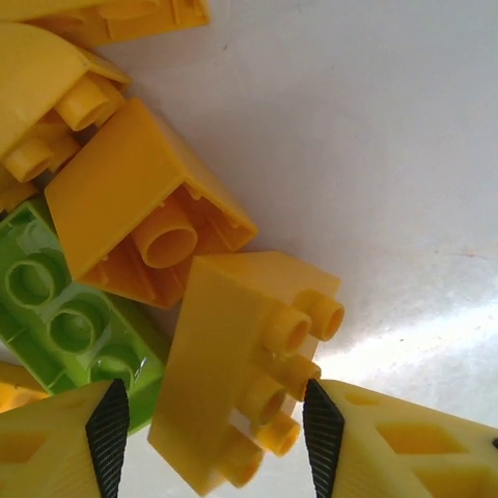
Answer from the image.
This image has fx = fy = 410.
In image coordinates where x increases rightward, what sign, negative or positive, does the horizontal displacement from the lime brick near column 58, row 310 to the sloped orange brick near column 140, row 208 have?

positive

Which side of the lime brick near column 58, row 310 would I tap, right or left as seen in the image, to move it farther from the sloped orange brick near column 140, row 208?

right

